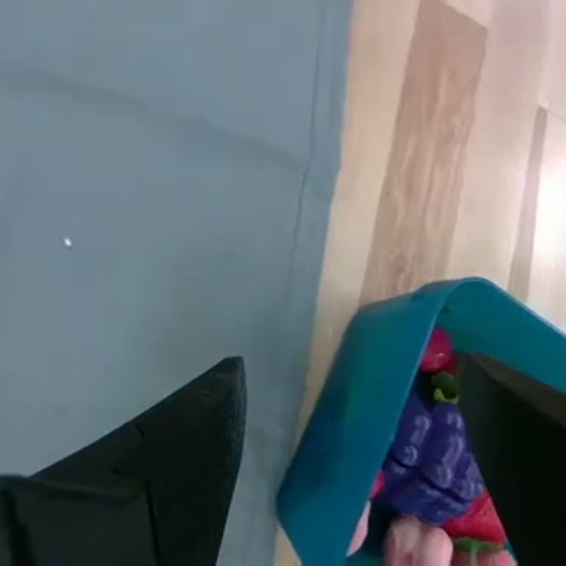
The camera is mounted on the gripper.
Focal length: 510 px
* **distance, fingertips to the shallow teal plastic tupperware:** 0.128 m
